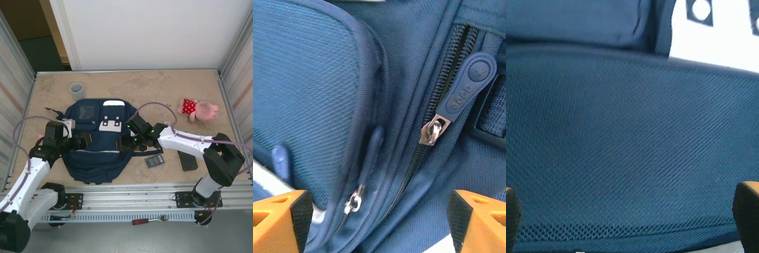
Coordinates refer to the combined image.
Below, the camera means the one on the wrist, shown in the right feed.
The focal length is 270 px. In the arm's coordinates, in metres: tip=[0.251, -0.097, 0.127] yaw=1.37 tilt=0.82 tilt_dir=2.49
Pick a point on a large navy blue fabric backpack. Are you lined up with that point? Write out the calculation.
Large navy blue fabric backpack: at (624, 134)
Spot straight below the gripper: (582, 190)
Gap right in the picture ≈ 0.022 m
Gap up in the picture ≈ 0.030 m
Picture right, in the arm's axes = (cos(yaw), sin(yaw)) = (cos(1.37), sin(1.37)) = (0.199, 0.980)
Picture up, in the arm's axes = (-sin(yaw), cos(yaw)) = (-0.980, 0.199)
Move = gap right · picture right + gap up · picture up = 0.022 · (0.199, 0.980) + 0.030 · (-0.980, 0.199) = (-0.025, 0.028) m
Goal = tip + move = (0.251, -0.097) + (-0.025, 0.028) = (0.226, -0.069) m
Distance to move = √((-0.025)² + 0.028²) = 0.038 m
Lined up (within 0.02 m)? 0.038 ≥ 0.02, so no
